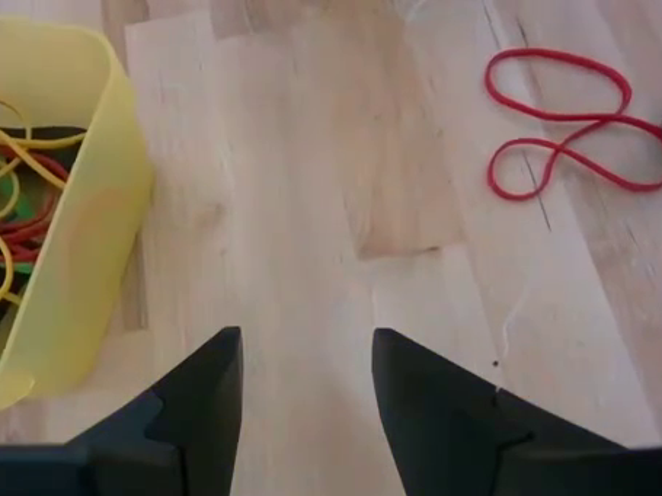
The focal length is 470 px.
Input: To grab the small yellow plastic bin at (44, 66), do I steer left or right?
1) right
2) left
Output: 2
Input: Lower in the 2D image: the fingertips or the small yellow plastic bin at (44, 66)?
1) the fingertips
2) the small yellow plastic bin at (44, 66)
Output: 1
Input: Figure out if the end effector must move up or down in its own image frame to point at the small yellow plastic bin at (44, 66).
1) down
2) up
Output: 2
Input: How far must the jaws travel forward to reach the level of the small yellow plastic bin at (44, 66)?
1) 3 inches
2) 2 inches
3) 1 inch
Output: 1
